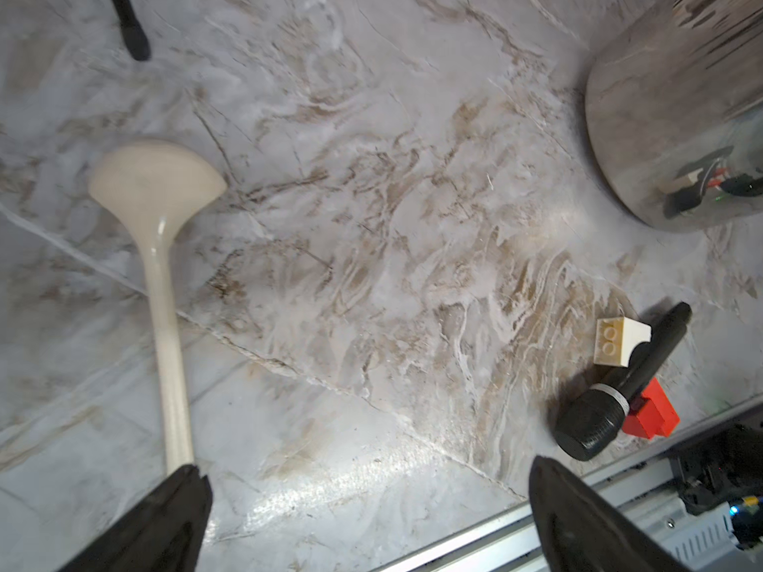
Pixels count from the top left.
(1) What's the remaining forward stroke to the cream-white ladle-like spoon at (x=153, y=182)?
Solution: 18.4 cm
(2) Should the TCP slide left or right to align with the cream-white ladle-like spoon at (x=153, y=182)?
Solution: left
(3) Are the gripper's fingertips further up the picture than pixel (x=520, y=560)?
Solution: yes
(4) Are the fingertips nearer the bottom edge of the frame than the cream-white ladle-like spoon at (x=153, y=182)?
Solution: yes
